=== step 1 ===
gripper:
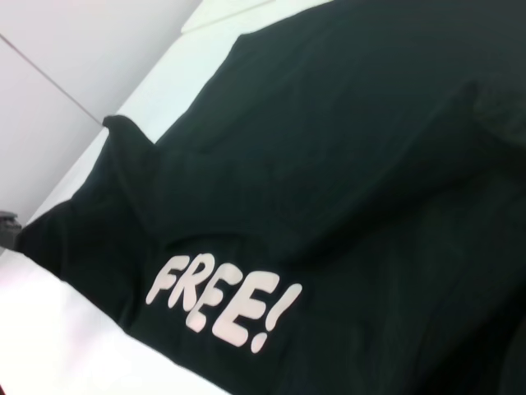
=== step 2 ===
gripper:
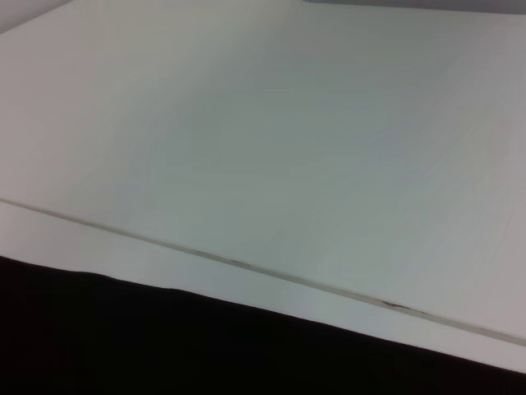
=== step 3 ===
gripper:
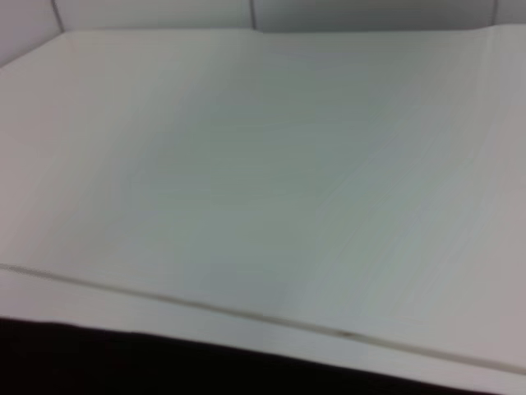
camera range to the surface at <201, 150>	21.7 inches
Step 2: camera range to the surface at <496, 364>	11.0 inches
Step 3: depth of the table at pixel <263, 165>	20.2 inches
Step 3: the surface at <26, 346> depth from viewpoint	13.9 inches
